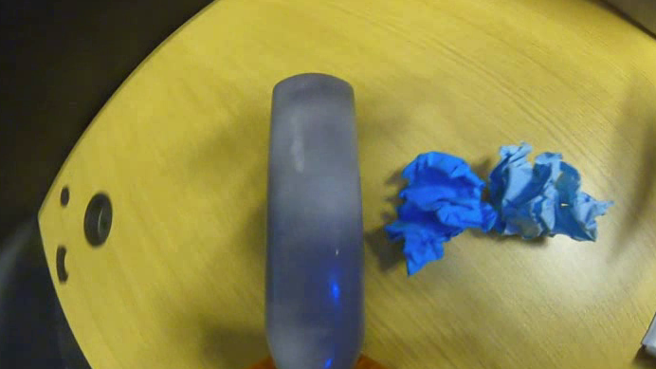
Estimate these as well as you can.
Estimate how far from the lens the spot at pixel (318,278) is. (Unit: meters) 0.100 m
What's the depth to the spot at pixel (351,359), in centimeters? 9.3 cm
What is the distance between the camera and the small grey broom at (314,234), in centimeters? 10.6 cm
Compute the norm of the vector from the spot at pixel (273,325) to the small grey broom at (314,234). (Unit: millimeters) 41 mm
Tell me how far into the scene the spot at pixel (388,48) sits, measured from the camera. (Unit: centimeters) 18.7 cm
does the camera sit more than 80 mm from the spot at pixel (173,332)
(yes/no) yes
